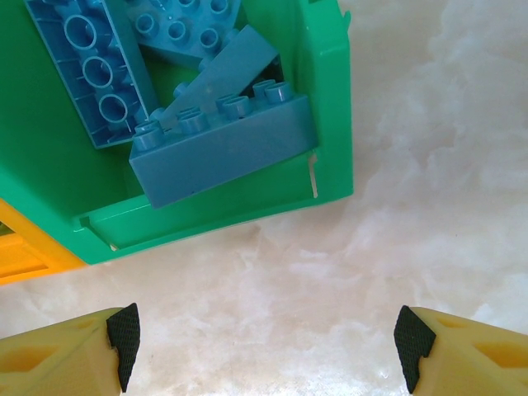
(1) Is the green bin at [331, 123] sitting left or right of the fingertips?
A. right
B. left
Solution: A.
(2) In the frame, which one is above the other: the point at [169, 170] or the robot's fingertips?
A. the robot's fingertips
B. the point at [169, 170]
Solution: B.
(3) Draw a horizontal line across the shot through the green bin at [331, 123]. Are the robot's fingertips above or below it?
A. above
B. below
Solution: B.
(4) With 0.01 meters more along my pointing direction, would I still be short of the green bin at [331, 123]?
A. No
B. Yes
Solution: B.
